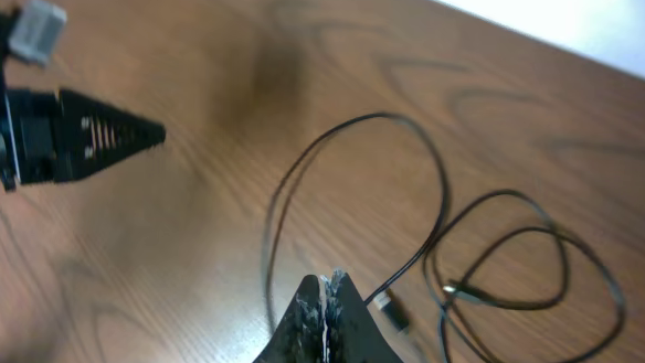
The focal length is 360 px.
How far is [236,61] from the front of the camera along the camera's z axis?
0.501 m

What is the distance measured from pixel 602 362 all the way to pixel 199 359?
0.397m

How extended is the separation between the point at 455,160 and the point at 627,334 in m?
0.210

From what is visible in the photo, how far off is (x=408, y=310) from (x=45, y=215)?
1.746ft

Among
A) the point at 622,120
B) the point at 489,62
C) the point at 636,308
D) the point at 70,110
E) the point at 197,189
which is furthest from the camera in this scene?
the point at 197,189

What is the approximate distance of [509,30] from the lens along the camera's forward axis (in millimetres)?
407

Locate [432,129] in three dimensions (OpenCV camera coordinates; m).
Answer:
(0.122, -0.058, 0.401)

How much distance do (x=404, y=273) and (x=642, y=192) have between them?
23.1cm

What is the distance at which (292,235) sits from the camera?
414 mm

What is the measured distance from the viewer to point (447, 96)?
407 mm

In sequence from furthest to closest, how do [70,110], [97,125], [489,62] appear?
1. [489,62]
2. [97,125]
3. [70,110]

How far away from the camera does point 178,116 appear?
0.504 metres

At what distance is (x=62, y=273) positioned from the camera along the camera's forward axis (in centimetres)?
49.0

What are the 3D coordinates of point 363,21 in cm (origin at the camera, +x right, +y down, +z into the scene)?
(5.3, -20.7, 46.2)

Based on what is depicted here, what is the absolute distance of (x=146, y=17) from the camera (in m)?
0.575

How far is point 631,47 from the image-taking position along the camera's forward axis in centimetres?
34.2

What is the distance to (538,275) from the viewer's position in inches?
13.33

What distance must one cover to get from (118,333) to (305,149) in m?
0.329

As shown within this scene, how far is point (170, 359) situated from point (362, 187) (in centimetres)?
30.2

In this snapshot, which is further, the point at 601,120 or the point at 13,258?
the point at 13,258

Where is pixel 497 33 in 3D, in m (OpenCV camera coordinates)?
(0.200, -0.170, 0.410)

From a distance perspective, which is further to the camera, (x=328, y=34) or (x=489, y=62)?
(x=328, y=34)

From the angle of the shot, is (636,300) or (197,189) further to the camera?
(197,189)
